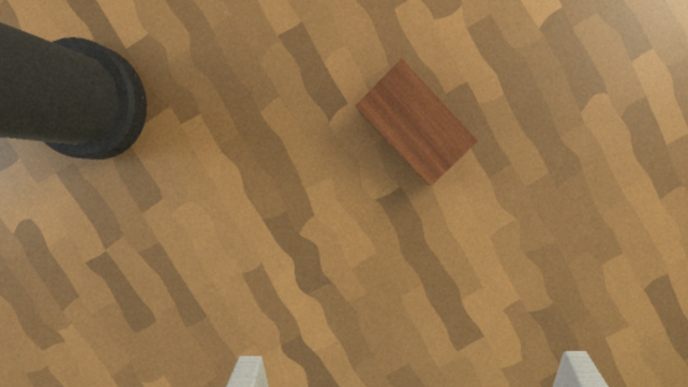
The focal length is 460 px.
<question>So if I just push forward from here, do I pass within 4.2 cm of the spot at (493, 176)? Reply YES or NO.</question>
<answer>NO.</answer>
<question>18 cm forward along the gripper axis — would that still leave it short of the block? Reply YES or NO.</question>
<answer>YES.</answer>
<question>Which way should I jog the tool to line it up with the block, left or right?</question>
<answer>I'd say right.</answer>
<question>For alignment with the spot at (67, 20), is a rightward move of the end effector required? Reply YES or NO.</question>
<answer>NO.</answer>
<question>left/right distance from the fingertips to the spot at (197, 43)
Give it in cm.</question>
<answer>It comes to 14.9 cm left.</answer>
<question>how far till the fingertips are even with the spot at (493, 176)
Give it in cm.</question>
<answer>24.0 cm from the fingertips.</answer>
